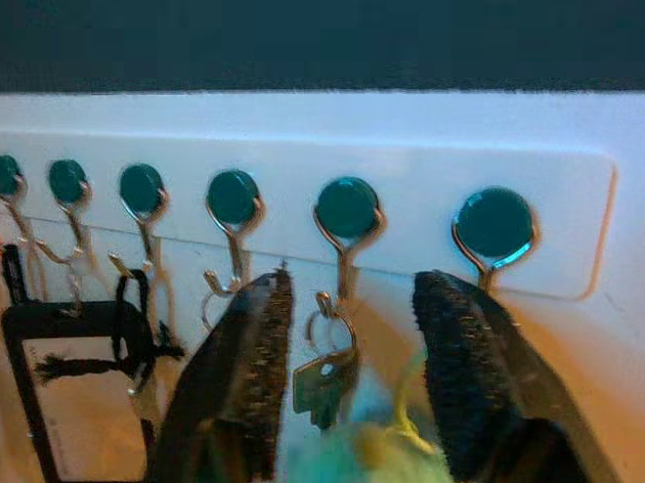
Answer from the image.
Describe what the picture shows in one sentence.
A gripper's two dark jaws are open in front of a white rack with a row of green-topped metal hooks, with a key and a black-framed tag hanging from it.
Relative to the camera, is pixel [74, 410] farther off than pixel [232, 133]? (yes/no)
Yes
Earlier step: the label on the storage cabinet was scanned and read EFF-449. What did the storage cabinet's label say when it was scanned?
EFF-449
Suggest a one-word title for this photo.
Hooks
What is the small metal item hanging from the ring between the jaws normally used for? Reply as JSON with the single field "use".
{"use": "opening a lock"}
Estimate the camera's range to pixel [25, 253].
Around 18.8 cm
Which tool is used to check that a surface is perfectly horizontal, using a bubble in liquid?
A spirit level
Please report the distance between the lens and the hook at [347, 215].
Around 12.1 cm
